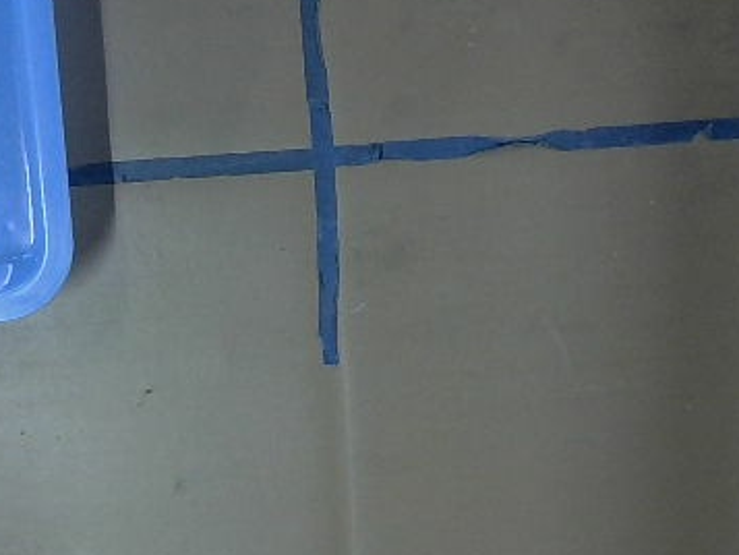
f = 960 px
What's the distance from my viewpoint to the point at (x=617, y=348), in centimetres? The camera is 48.3cm from the point at (x=617, y=348).
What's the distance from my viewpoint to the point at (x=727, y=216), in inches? About 18.6in from the camera.
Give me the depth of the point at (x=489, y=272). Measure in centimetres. I'd estimate 47.0cm.
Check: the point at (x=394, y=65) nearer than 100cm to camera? Yes.
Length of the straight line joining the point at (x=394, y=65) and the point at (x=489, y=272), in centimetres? approx 10.8cm
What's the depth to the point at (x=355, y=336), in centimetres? 47.3cm from the camera.
